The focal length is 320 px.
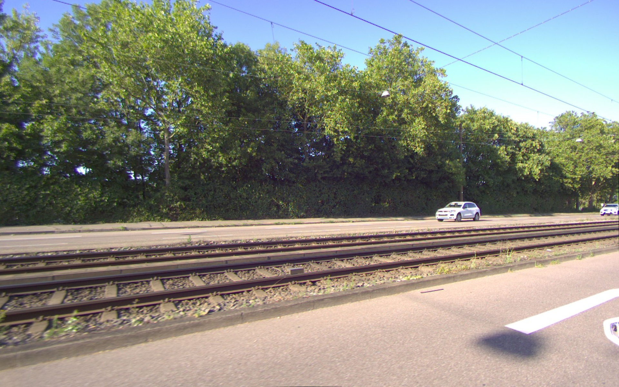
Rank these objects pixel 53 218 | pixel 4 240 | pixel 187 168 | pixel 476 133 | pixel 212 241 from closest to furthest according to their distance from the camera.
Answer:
pixel 212 241 → pixel 4 240 → pixel 53 218 → pixel 187 168 → pixel 476 133

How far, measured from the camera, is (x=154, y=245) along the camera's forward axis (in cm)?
922

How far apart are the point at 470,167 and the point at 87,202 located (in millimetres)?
44173

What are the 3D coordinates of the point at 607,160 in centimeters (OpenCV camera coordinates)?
(5207, -606, 5585)

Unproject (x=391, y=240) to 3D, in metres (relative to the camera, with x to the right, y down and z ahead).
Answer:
(2.81, 1.50, 11.14)

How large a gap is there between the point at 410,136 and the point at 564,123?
159ft

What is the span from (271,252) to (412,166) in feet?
98.9

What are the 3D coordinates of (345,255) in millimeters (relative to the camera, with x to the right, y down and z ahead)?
(848, 1461, 8019)

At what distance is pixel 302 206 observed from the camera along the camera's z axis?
28793 mm

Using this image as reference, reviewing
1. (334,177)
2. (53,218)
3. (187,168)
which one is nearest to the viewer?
(53,218)

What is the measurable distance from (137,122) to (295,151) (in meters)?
14.2

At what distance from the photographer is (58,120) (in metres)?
19.3

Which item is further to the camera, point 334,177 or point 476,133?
point 476,133

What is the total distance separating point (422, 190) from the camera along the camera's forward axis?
3837cm

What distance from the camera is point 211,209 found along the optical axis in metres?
24.5

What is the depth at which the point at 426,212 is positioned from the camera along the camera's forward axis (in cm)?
3824

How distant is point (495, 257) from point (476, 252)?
0.83m

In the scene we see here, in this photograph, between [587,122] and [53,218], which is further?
[587,122]

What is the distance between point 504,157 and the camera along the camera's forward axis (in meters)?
46.6

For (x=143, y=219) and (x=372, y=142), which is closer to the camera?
(x=143, y=219)

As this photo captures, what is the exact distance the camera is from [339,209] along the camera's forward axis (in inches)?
1221

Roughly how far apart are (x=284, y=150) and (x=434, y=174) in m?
18.8

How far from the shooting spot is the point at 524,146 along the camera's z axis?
4912cm
